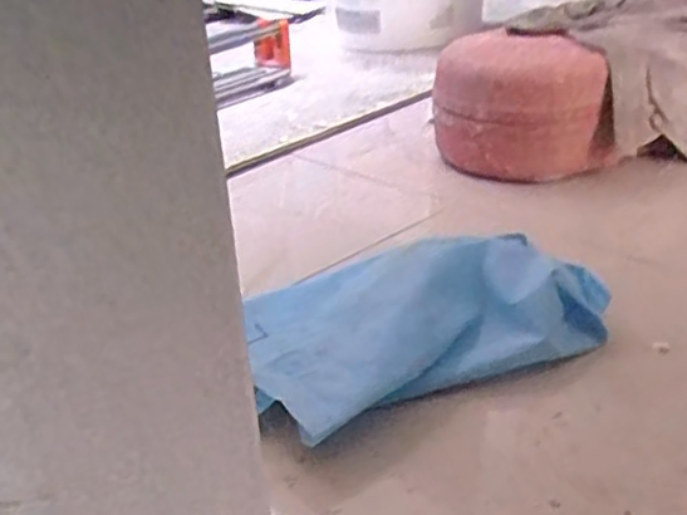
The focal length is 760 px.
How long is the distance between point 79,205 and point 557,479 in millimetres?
420

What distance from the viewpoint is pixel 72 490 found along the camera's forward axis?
0.513ft

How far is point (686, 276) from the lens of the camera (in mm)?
724

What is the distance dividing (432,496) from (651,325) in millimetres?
254

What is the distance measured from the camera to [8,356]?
0.447 feet

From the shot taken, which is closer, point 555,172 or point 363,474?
point 363,474

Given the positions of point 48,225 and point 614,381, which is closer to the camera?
point 48,225

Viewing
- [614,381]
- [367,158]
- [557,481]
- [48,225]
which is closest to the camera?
[48,225]

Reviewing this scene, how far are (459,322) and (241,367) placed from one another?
0.402m

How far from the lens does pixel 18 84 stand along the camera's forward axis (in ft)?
0.410

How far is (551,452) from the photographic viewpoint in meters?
0.509

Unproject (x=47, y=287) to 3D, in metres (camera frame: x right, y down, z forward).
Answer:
(-0.056, 0.005, 0.138)

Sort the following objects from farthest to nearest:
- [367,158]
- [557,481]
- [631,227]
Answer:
[367,158] → [631,227] → [557,481]

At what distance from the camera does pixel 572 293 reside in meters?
0.605

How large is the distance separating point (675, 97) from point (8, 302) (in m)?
0.856

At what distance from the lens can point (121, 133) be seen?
14.1 centimetres

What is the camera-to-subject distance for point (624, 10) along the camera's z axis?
0.943m

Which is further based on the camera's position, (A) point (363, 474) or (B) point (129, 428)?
(A) point (363, 474)

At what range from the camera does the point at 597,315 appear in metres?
0.615

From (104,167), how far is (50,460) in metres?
0.062

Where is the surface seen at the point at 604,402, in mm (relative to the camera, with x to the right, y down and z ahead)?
(178, 102, 554)

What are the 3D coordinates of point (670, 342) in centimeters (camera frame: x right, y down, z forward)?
(23.9, 6.6, 61.0)

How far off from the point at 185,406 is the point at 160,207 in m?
0.049
